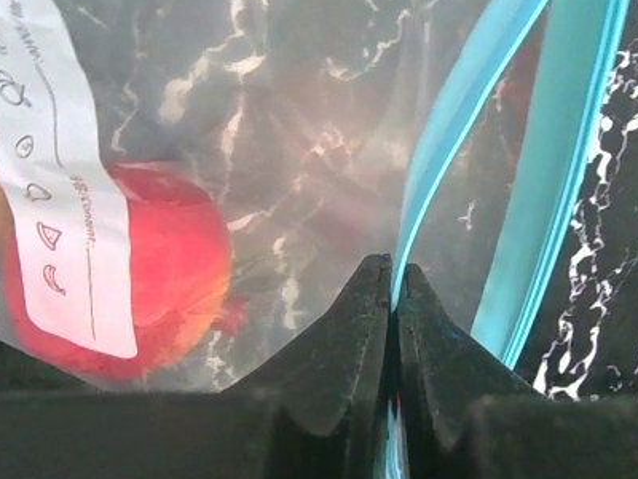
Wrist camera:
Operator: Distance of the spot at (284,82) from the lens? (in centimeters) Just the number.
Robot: 31.4
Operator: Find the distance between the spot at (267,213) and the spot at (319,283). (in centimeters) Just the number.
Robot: 4.8
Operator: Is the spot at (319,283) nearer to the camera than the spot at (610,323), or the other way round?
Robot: spot at (319,283)
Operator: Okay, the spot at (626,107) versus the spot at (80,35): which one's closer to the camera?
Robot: spot at (80,35)
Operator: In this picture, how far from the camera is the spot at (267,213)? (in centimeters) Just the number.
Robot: 33.7
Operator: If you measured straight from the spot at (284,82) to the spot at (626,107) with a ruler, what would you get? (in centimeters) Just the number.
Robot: 19.0
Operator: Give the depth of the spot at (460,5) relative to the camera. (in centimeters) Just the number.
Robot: 31.7
